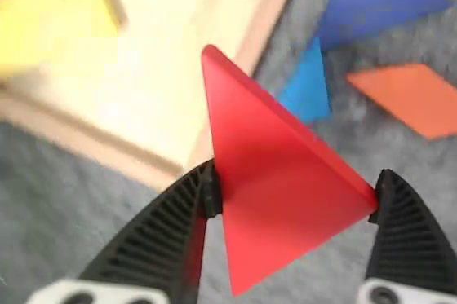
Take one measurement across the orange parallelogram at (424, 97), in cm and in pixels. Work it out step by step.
Real size ~ 2.6 cm
Edge pixels: (405, 124), (440, 77)
Size in pixels = sqrt((440 - 405)**2 + (124 - 77)**2) = 59 px
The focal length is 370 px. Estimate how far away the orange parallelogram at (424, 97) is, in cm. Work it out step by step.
Distance = focal length * real size / size in pixels = 370 * 2.6 / 59 = 16.3 cm
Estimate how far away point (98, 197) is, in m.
0.19
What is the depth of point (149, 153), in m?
0.18
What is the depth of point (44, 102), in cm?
17.7
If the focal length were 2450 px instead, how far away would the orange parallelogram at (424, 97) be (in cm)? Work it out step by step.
Distance = focal length * real size / size in pixels = 2450 * 2.6 / 59 = 108.0 cm
